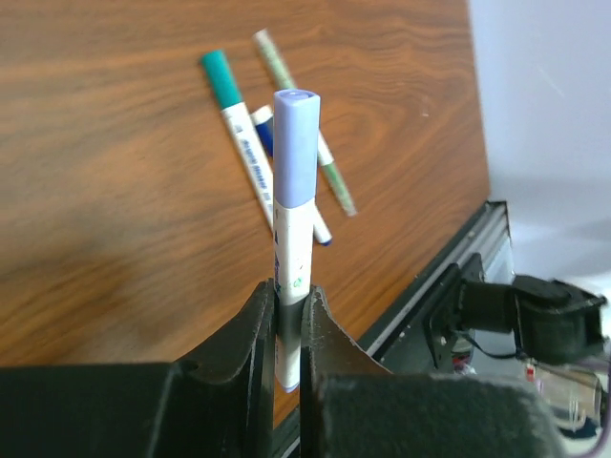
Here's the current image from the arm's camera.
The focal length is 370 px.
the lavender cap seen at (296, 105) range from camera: 0.095 meters
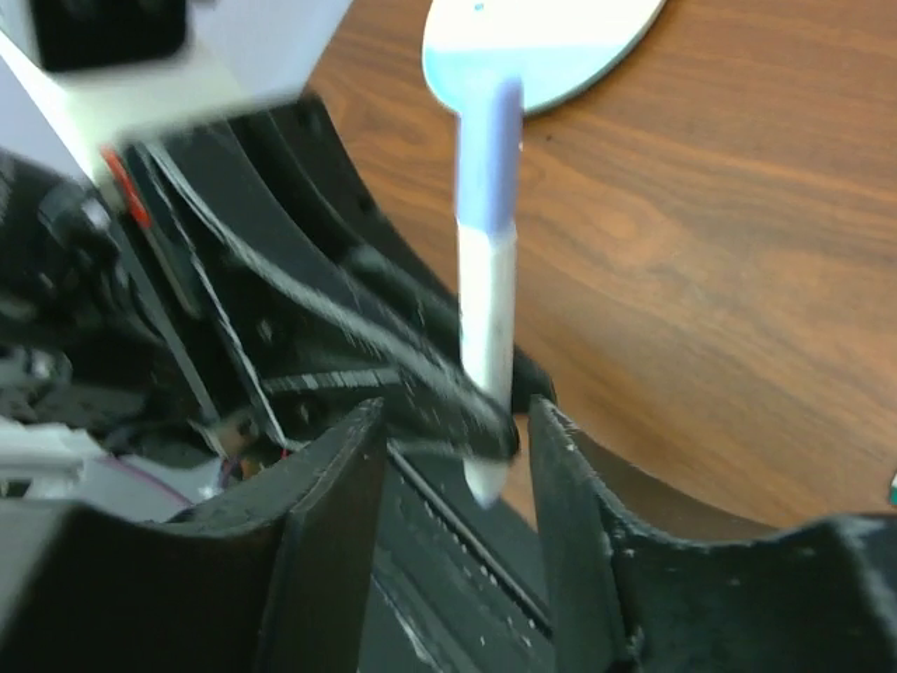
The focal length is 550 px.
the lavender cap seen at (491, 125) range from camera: 0.103 meters
